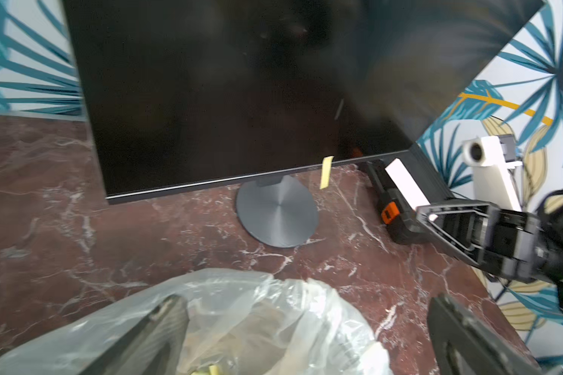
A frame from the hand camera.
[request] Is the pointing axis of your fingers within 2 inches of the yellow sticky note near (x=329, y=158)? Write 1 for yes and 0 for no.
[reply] 0
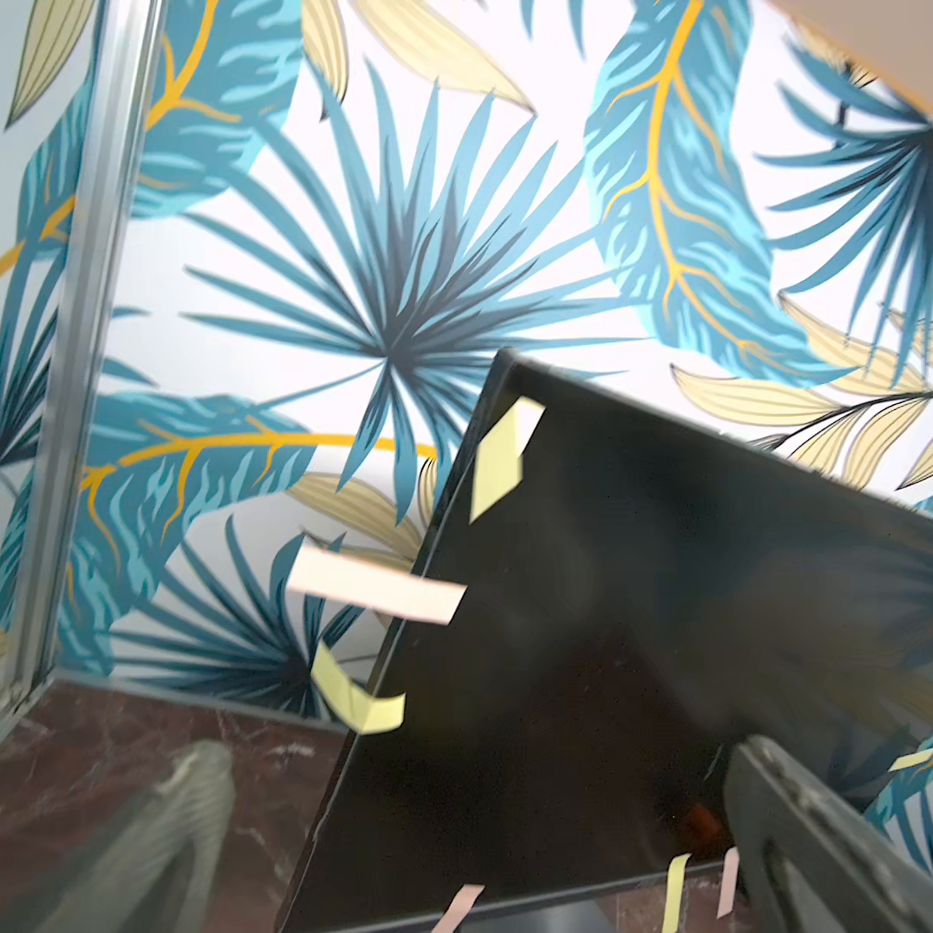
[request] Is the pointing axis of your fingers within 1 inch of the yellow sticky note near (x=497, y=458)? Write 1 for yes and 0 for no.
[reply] 1
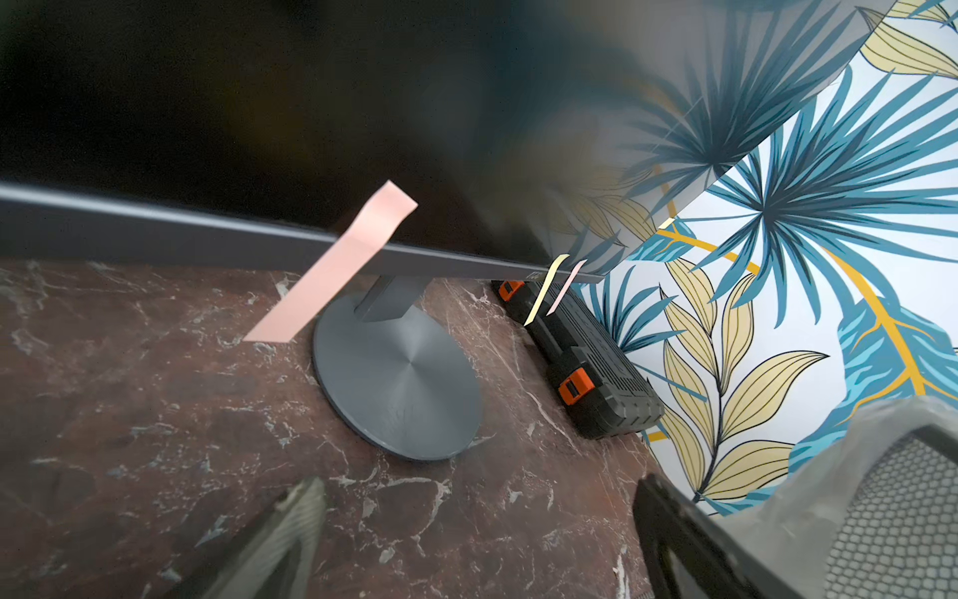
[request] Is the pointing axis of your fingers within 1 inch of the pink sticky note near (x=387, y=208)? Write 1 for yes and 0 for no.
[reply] 0
